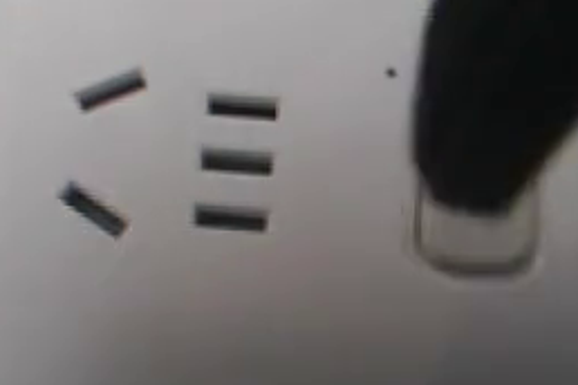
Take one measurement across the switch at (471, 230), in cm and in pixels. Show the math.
Real size ~ 1.3 cm
Opposite edges: (413, 230), (538, 230)
Size in the image = 538 - 413 = 125 px
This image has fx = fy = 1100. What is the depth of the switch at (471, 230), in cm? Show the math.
Distance from the camera = focal length * real size / size in the image = 1100 * 1.3 / 125 = 11.4 cm
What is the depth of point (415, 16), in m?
0.118
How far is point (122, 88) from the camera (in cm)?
11.4
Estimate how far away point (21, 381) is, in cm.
10.6
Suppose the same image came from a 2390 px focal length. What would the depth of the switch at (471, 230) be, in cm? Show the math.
Distance from the camera = focal length * real size / size in the image = 2390 * 1.3 / 125 = 24.9 cm
